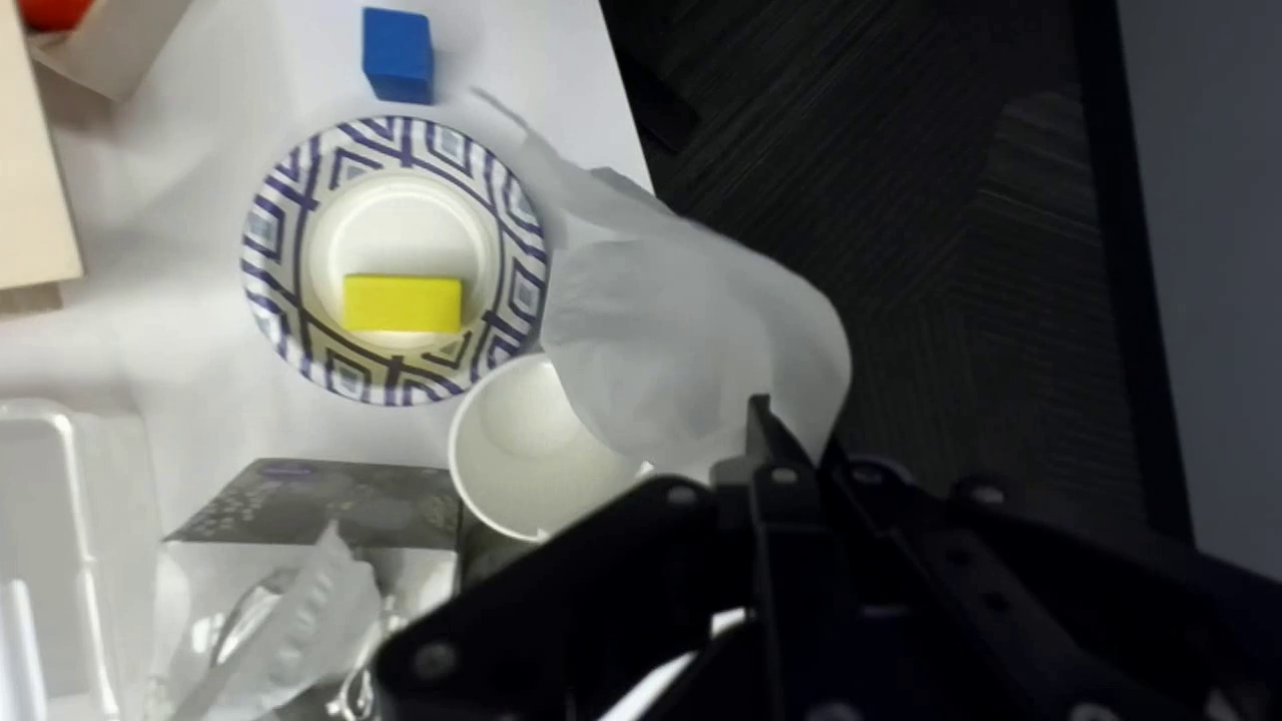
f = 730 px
The span of the yellow block at (x=404, y=304) from edge to edge is 0.031m.
Along its longest axis, the yellow block at (x=404, y=304) measures 0.062m.
